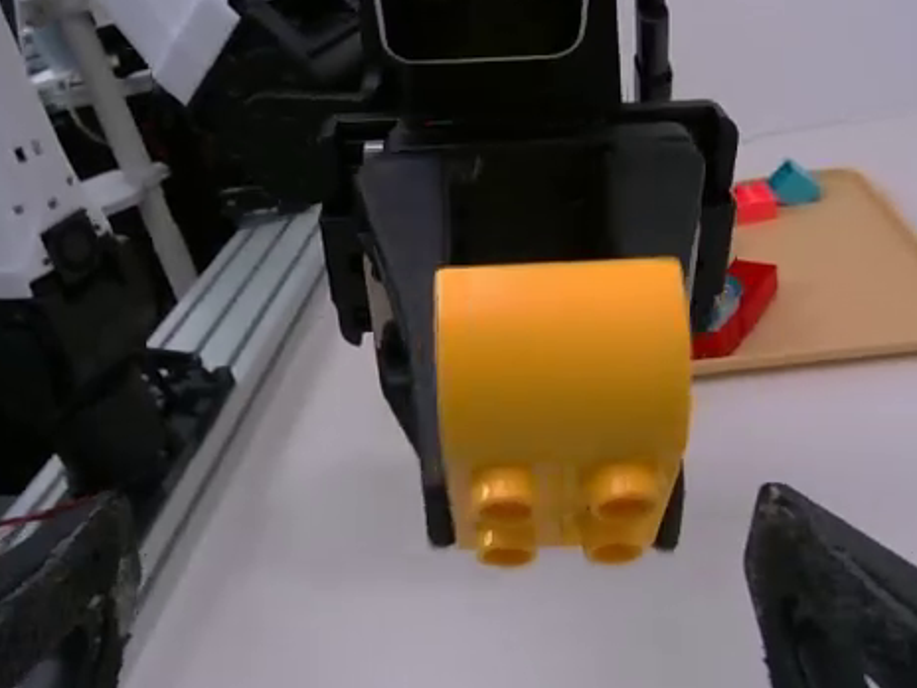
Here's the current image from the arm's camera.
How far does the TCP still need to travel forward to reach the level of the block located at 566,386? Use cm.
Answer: 0.8 cm.
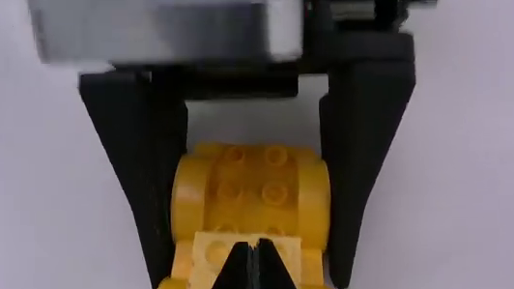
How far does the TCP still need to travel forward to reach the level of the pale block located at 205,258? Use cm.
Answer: 1.2 cm.
